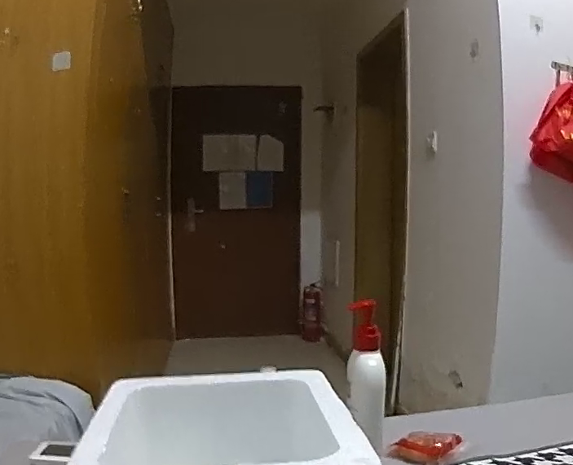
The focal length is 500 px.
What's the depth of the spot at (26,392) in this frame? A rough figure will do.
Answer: 1.3 m, roughly.
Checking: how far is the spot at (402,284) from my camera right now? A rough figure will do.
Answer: 2.4 m.
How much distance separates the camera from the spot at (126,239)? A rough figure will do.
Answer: Roughly 2.1 m from the viewpoint.
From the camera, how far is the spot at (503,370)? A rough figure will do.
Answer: Depth: 1.5 m.
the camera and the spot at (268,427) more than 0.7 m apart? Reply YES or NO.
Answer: NO
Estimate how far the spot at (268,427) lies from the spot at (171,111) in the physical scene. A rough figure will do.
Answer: Roughly 3.8 m.
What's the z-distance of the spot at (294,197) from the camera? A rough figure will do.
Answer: Close to 4.1 m.
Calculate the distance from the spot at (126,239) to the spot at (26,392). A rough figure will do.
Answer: I'd say 0.9 m.
